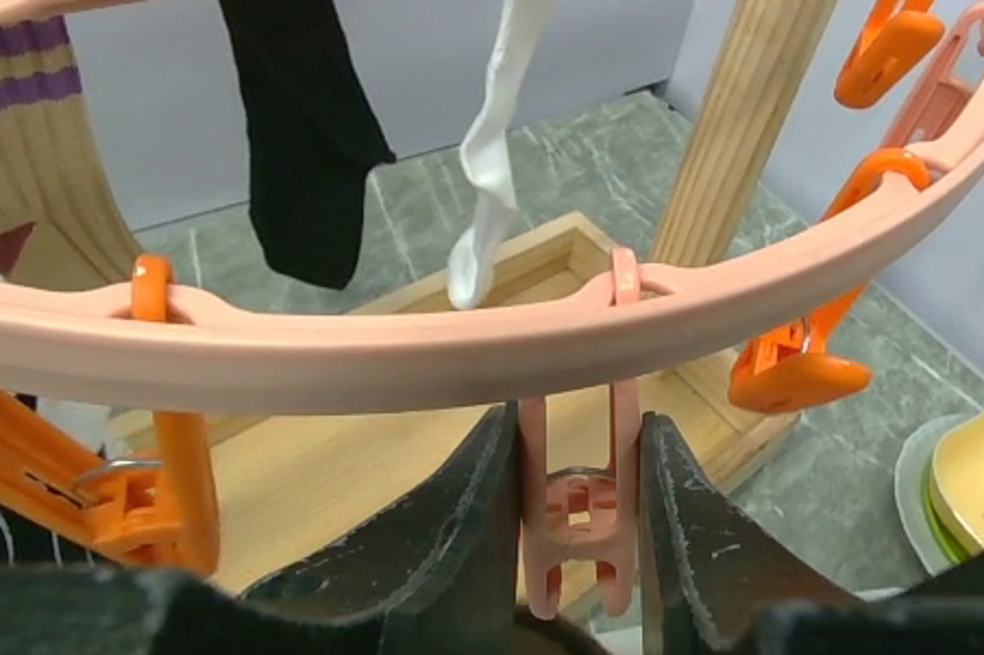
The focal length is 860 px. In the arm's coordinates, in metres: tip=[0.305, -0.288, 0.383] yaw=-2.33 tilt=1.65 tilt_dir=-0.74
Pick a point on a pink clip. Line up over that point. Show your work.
Pink clip: at (597, 495)
Where the gripper would land: (588, 432)
Gap right in the picture ~ 0.003 m
Gap up in the picture ~ -0.009 m
Picture right, in the arm's axes = (cos(yaw), sin(yaw)) = (cos(-2.33), sin(-2.33)) = (-0.688, -0.725)
Picture up, in the arm's axes = (-sin(yaw), cos(yaw)) = (0.725, -0.688)
Move = gap right * picture right + gap up * picture up = 0.003 * (-0.688, -0.725) + (-0.009) * (0.725, -0.688) = (-0.009, 0.004) m
Goal = tip + move = (0.305, -0.288) + (-0.009, 0.004) = (0.296, -0.284) m
Distance to move = sqrt((-0.009)**2 + 0.004**2) = 0.010 m
Lined up to begin with (within 0.02 m)? 0.010 < 0.02, so yes
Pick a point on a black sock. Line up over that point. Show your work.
Black sock: at (316, 142)
Where the gripper would land: (588, 432)
Gap right in the picture ~ -0.121 m
Gap up in the picture ~ 0.286 m
Picture right, in the arm's axes = (cos(yaw), sin(yaw)) = (cos(-2.33), sin(-2.33)) = (-0.688, -0.725)
Picture up, in the arm's axes = (-sin(yaw), cos(yaw)) = (0.725, -0.688)
Move = gap right * picture right + gap up * picture up = -0.121 * (-0.688, -0.725) + 0.286 * (0.725, -0.688) = (0.291, -0.109) m
Goal = tip + move = (0.305, -0.288) + (0.291, -0.109) = (0.596, -0.397) m
Distance to move = sqrt(0.291**2 + (-0.109)**2) = 0.311 m
Lined up to begin with (within 0.02 m)? 0.311 >= 0.02, so no
